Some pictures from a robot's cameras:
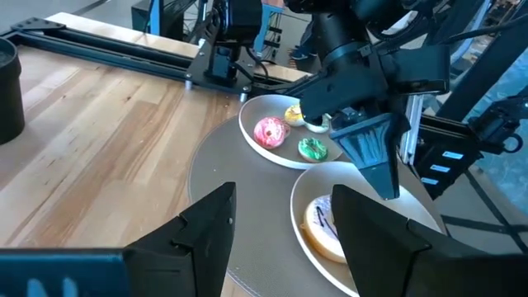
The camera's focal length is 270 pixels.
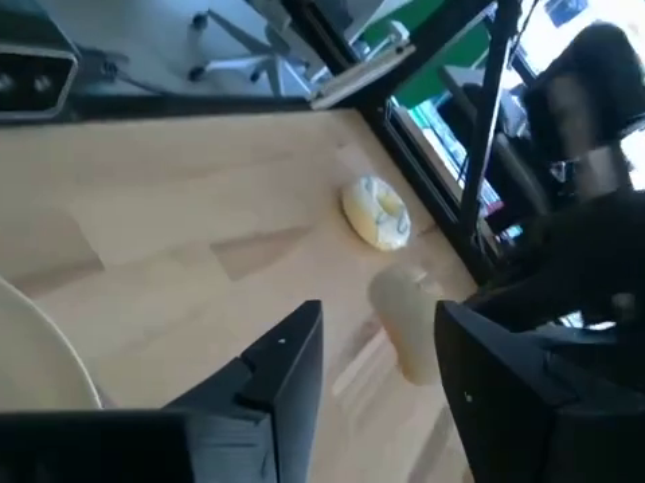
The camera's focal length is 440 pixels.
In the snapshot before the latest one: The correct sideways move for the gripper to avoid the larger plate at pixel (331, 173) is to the left.
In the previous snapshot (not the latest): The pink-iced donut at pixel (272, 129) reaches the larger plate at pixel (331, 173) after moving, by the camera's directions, 0.087 m to the right, 0.070 m down and 0.043 m back.
